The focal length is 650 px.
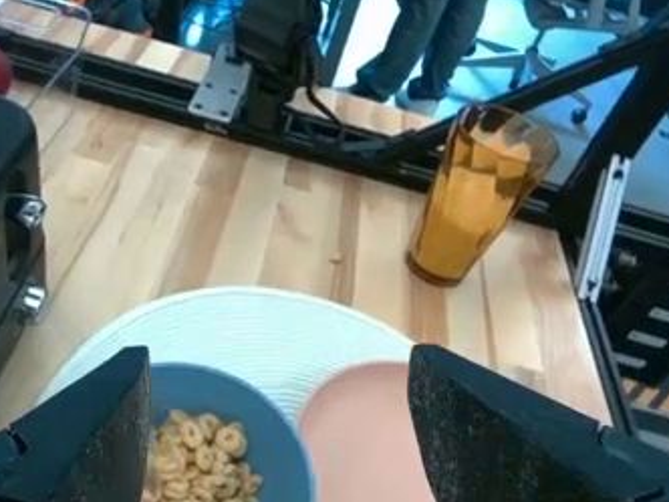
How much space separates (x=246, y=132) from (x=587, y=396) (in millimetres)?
436

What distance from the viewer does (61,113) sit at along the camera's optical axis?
693mm

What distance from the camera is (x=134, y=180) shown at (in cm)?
64.4

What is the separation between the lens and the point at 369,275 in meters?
0.644

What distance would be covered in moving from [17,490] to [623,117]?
2.520ft

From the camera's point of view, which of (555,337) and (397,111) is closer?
(555,337)

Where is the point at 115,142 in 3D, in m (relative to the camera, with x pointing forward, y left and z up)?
(0.682, 0.237, 0.119)

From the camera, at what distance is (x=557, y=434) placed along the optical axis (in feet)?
0.253

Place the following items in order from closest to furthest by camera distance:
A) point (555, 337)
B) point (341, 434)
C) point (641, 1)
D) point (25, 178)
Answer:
point (25, 178) < point (341, 434) < point (555, 337) < point (641, 1)

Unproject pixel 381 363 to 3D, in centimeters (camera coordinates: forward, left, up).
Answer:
(52.9, -3.5, -8.9)

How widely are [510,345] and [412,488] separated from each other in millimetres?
202

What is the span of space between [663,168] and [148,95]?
2.973 m

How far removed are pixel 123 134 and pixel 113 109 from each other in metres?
0.048

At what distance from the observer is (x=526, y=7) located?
3.147 metres

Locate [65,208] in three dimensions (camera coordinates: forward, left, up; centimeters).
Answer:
(58.3, 25.3, 4.0)

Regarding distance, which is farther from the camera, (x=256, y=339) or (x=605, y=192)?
(x=605, y=192)

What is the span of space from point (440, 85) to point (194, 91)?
218.9 cm

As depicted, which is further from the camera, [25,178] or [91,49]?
[91,49]

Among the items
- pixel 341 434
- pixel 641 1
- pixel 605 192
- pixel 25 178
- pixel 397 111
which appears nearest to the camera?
pixel 25 178

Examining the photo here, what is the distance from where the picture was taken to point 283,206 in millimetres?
685

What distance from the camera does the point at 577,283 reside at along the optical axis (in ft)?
2.345

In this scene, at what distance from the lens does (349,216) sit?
706 millimetres

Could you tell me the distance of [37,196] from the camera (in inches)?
16.21
